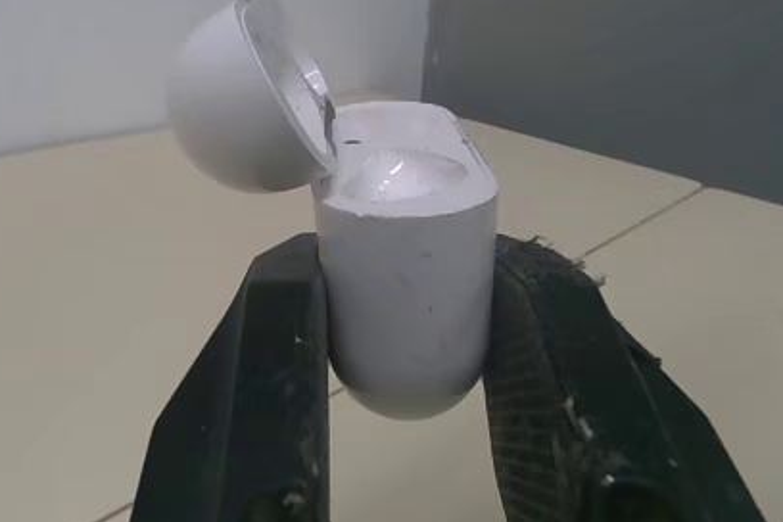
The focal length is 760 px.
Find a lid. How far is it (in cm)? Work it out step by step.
Location: (248, 100)
Edges: (201, 26), (296, 185)
Apparent span = √((296 - 201)² + (185 - 26)²) = 185 px
Actual span ≈ 2.0 cm
Distance = focal length × actual span / apparent span = 760 × 2.0 / 185 = 8.2 cm
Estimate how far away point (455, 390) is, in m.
0.084
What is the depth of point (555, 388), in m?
0.065
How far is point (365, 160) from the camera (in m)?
0.082
